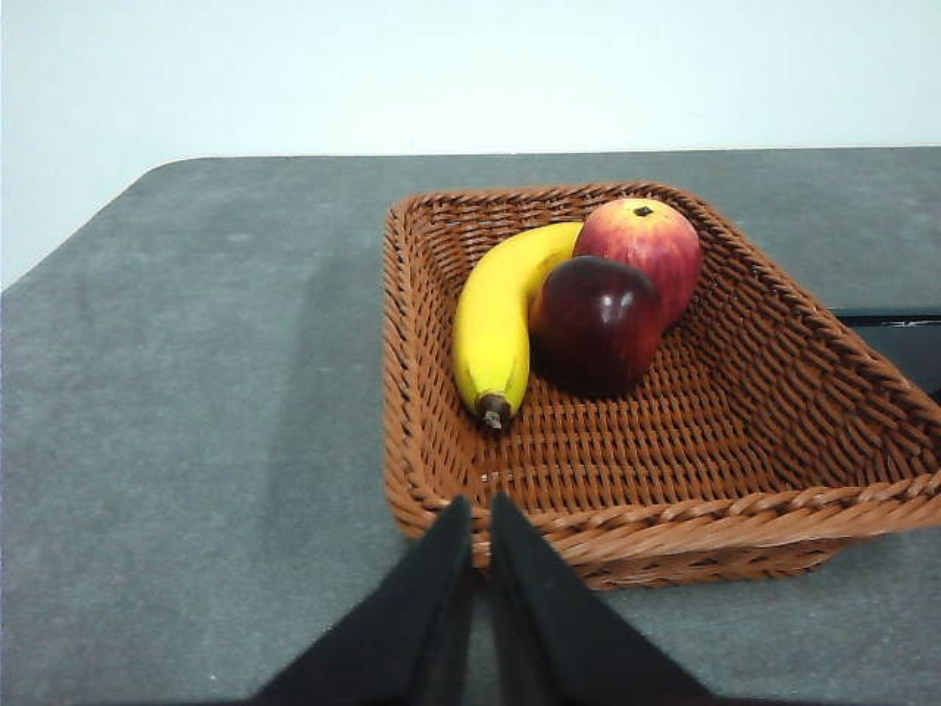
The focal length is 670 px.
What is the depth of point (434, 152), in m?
0.716
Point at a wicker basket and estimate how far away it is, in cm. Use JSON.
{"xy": [772, 444], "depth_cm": 29.2}
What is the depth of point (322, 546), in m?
0.264
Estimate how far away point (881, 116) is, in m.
0.720
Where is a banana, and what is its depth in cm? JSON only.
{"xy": [491, 334], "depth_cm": 30.6}
